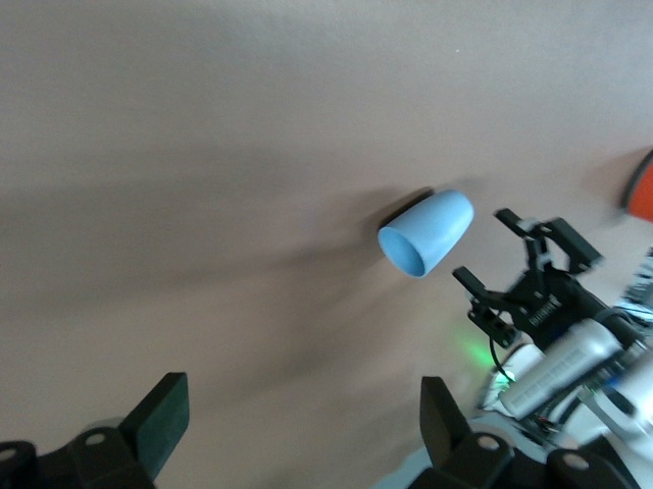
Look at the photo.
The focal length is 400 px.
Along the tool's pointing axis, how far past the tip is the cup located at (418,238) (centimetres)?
29.6
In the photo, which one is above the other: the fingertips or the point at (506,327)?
the point at (506,327)
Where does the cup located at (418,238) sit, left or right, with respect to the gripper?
right
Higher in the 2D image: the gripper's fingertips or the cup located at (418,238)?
the cup located at (418,238)
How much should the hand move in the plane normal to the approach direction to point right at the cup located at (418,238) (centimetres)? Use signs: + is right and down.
11.2, -4.8
